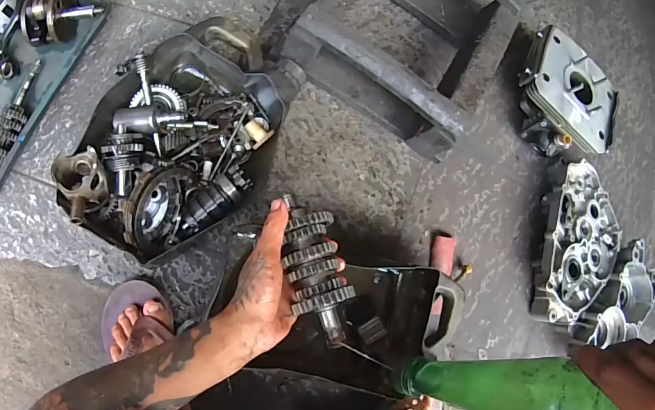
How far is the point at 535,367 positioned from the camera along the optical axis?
228 mm

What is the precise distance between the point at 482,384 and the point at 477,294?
1.363 feet

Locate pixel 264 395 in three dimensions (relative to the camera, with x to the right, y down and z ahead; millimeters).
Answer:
(-83, 259, 539)

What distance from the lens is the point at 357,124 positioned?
24.75 inches

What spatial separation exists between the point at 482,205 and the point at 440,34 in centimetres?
29.7

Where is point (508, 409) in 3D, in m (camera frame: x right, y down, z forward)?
(0.115, 0.119, 0.224)

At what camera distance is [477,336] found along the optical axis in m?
0.630

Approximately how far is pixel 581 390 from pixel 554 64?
58.1cm

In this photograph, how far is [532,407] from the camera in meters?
0.212

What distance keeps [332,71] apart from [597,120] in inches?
17.94

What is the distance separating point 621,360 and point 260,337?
29.0 centimetres

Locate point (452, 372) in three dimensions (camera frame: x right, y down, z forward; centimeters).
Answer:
(9.5, 11.9, 28.8)

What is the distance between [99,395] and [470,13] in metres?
0.779

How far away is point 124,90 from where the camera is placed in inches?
19.51

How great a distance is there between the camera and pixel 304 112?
1.998ft

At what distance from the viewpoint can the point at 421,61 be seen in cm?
67.4

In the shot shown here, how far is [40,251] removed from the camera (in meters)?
0.483

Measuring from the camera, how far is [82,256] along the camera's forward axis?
500 mm
